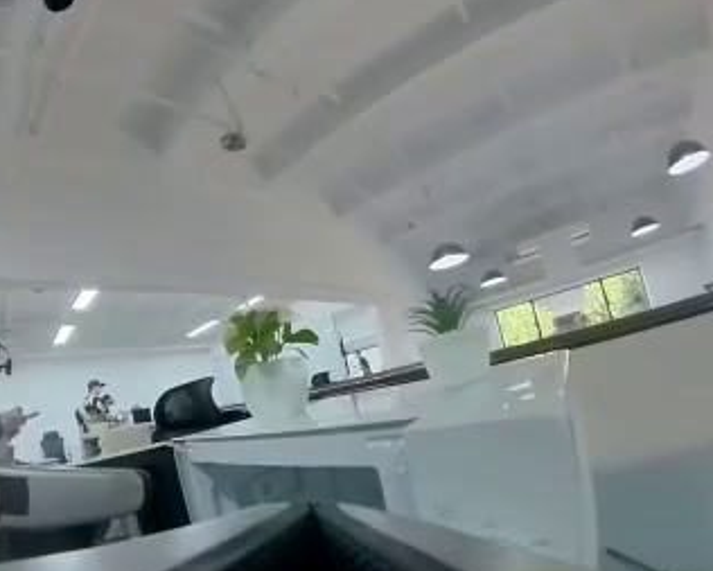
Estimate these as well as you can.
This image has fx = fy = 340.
Question: Am I right that the spot at (495, 457) is closer to the camera than the spot at (386, 104), or not? Answer yes or no.
Answer: yes

Question: how much behind the spot at (242, 337) is the spot at (244, 274)
[feet] Tell me briefly.
Answer: Around 10.8 ft deeper.

Question: Along the viewing direction, how far away is the spot at (235, 249)? [feet] Answer in a sentence.
Answer: I'd estimate 12.0 ft.

Question: Give the 3D distance separating the spot at (495, 457) and the spot at (244, 274). [feet] Tell me briefly.
Answer: 12.4 ft or so.

Question: How far into the scene is the spot at (217, 287), counting from the camera? [feet] Tell me briefly.
Answer: Close to 11.2 ft.

